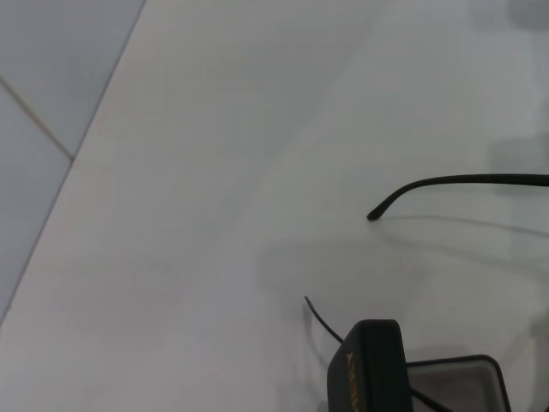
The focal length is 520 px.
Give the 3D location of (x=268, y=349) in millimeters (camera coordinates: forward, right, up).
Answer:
(368, -1, -99)

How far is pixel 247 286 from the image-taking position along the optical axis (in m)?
0.40

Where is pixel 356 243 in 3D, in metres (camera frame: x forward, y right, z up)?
(0.391, 0.065, -0.026)

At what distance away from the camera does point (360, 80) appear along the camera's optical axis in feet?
1.53

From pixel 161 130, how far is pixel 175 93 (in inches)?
1.63

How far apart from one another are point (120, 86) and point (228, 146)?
142 millimetres

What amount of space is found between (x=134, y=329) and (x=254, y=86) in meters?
0.24

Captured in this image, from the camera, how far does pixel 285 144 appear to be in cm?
45.4

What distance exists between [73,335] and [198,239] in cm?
12.3

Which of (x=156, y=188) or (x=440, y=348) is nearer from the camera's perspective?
(x=440, y=348)

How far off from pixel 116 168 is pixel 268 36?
0.19 m

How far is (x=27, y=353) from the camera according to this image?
0.42 meters

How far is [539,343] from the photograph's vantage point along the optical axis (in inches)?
13.31

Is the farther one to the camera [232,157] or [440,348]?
[232,157]

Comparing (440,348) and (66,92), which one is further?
(66,92)

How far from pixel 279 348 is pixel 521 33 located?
1.086 ft

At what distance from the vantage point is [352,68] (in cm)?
47.1

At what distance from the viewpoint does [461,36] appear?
1.505ft

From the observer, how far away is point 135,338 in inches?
15.74

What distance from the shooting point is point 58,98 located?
1.507 feet

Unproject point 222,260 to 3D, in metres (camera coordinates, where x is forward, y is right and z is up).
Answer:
(0.414, -0.037, -0.041)
